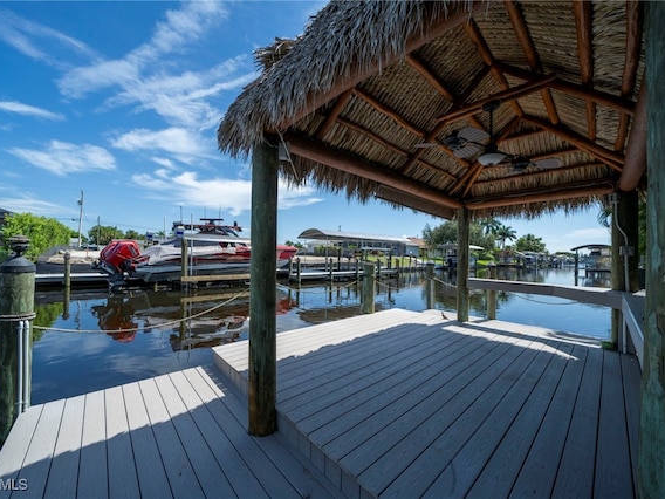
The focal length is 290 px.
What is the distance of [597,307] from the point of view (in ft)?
36.7

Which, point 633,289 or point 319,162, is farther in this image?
point 633,289

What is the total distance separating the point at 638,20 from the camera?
1607 mm

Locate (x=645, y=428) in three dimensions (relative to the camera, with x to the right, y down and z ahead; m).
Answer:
(0.85, 0.49, 0.84)

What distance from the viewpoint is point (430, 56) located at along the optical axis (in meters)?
2.58

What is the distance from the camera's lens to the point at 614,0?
5.54 feet

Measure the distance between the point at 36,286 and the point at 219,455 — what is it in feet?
44.4

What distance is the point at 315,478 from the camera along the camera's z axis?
6.18 ft

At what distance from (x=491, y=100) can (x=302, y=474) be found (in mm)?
3449

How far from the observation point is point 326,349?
3763 mm

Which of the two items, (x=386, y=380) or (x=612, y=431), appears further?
(x=386, y=380)

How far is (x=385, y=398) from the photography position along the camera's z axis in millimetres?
2565

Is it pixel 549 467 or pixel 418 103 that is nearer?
pixel 549 467

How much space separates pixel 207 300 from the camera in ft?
34.6

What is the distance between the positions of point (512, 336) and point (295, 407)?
3.79 metres

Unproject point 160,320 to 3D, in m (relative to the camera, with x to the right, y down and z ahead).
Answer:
(-4.68, 1.92, 7.80)

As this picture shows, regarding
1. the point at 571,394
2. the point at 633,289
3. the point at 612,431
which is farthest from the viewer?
the point at 633,289

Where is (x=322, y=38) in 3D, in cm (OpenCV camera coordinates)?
(-7, -139, 194)

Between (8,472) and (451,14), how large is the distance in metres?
3.69

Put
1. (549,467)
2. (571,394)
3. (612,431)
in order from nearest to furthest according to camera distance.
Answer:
(549,467) < (612,431) < (571,394)

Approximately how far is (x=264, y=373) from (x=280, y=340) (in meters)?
1.89

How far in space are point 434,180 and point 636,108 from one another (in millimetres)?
2741

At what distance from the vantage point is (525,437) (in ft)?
6.90
